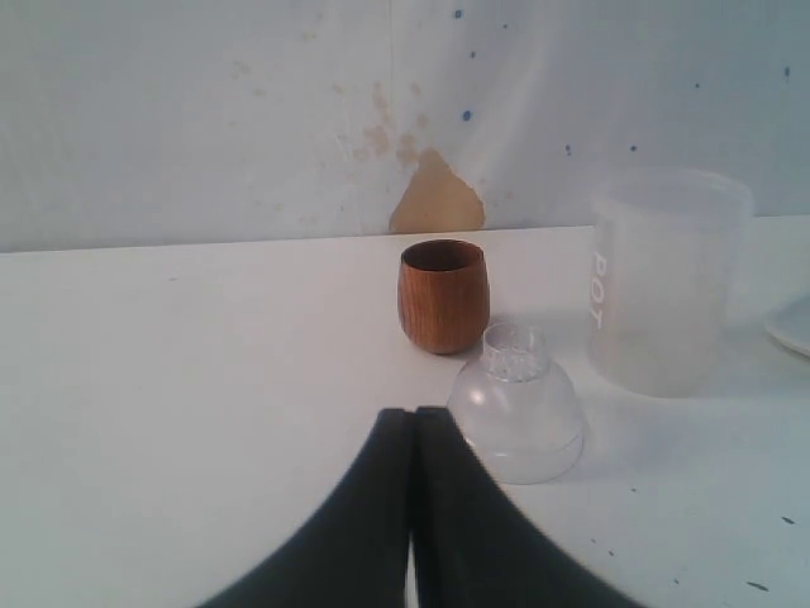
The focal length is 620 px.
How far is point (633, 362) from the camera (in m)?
0.444
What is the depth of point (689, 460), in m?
0.386
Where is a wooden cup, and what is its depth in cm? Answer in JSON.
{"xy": [443, 298], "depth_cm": 47.2}
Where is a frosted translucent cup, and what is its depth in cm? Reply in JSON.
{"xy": [667, 237], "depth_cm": 39.1}
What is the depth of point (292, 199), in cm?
74.4
